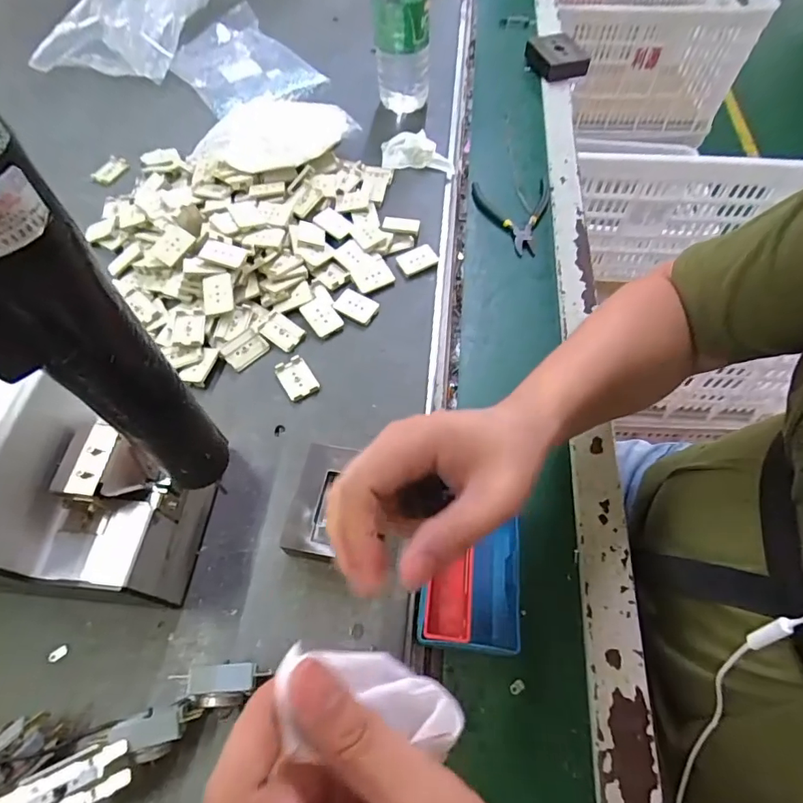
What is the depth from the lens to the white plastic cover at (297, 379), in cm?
43.6
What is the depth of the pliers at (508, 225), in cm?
58.3
